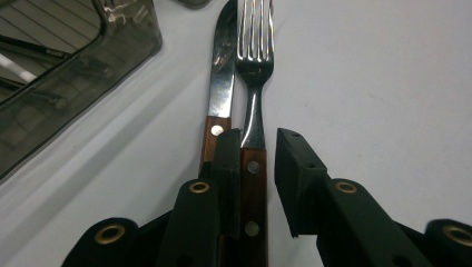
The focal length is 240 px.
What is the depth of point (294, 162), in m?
0.077
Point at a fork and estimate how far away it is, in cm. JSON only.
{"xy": [254, 58], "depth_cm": 14.8}
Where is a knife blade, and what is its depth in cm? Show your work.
Location: (222, 77)
Opposite edges: (211, 82), (233, 85)
Size in the image = sqrt((233 - 211)^2 + (85 - 82)^2) = 22 px
Actual size: about 1.3 cm
Depth = focal length * actual size / size in the image = 240 * 1.3 / 22 = 14.2 cm
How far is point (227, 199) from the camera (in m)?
0.074
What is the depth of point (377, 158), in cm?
12.7
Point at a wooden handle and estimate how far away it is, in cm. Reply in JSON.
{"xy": [217, 125], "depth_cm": 11.5}
